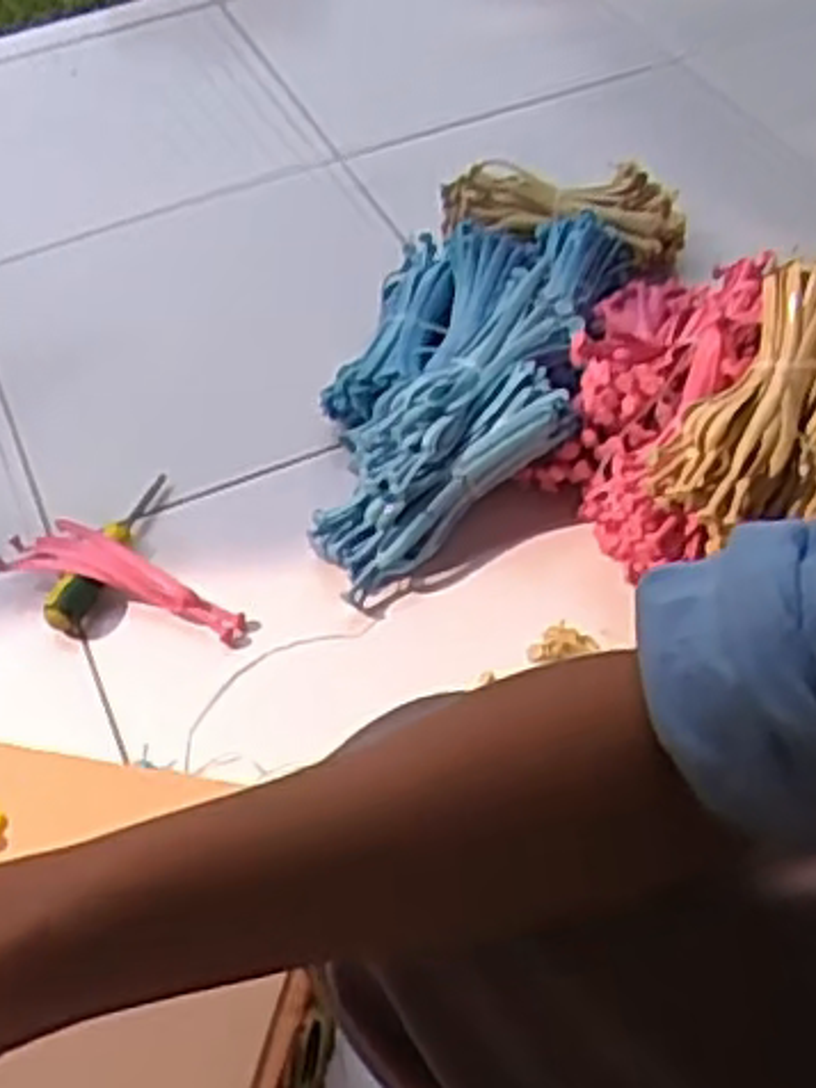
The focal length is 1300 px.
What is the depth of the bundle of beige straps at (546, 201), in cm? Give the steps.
Endpoints: (441, 187), (684, 240)
Real size ≈ 22.3 cm
Size in pixels = √((684 - 441)² + (240 - 187)²) = 249 px
Depth = focal length · real size / size in pixels = 1300 · 22.3 / 249 = 116.4 cm
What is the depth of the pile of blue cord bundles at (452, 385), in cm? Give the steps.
Endpoints: (584, 214), (359, 605)
Real size ≈ 35.2 cm
Size in pixels = √((584 - 359)² + (605 - 214)²) = 451 px
Depth = focal length · real size / size in pixels = 1300 · 35.2 / 451 = 101.5 cm
